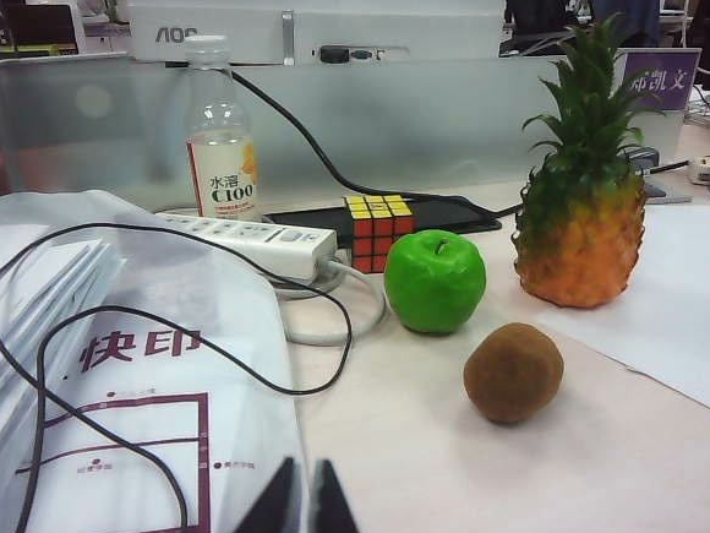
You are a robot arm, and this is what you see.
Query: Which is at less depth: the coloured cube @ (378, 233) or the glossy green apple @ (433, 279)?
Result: glossy green apple
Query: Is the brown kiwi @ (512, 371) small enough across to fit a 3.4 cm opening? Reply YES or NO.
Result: NO.
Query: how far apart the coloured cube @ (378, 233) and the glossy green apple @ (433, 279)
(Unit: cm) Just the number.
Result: 11.9
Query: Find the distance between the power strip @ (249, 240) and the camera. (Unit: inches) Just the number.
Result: 19.2
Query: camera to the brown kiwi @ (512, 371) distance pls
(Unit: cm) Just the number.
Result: 32.4
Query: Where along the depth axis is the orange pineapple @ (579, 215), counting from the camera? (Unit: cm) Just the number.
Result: 42.3
